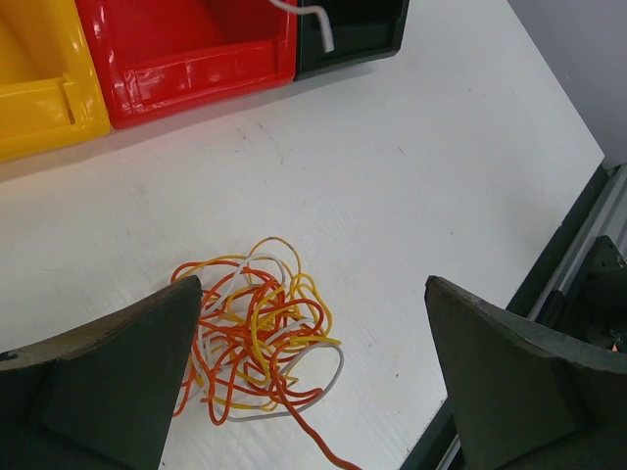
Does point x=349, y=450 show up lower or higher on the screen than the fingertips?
Lower.
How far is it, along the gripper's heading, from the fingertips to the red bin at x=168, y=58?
Approx. 112 mm.
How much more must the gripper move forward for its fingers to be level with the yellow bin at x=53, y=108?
Approx. 68 mm.
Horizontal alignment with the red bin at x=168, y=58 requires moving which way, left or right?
Left.
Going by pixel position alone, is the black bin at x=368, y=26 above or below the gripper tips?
Above.
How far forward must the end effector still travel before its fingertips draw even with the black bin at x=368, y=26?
Approx. 224 mm.
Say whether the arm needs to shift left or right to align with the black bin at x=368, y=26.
Right.
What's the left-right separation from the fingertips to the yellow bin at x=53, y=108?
113 mm left.
